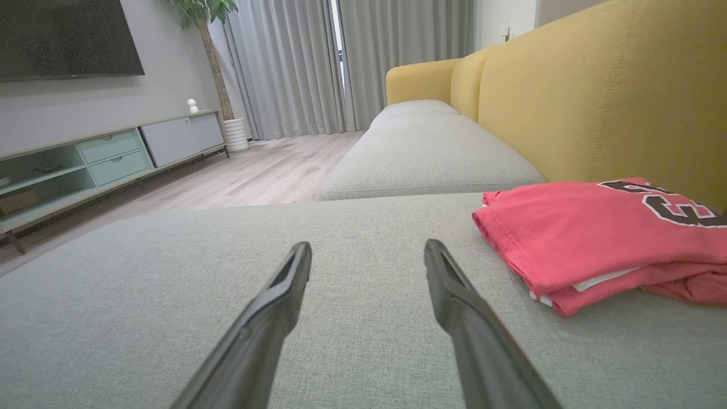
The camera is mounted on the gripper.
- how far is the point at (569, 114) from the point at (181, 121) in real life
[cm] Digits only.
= 278.8
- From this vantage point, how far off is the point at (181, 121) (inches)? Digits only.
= 93.9
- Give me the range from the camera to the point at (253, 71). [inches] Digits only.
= 141.5
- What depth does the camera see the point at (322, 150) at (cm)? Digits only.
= 280.6
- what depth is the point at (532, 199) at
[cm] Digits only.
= 28.9
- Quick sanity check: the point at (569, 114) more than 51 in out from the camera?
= No.
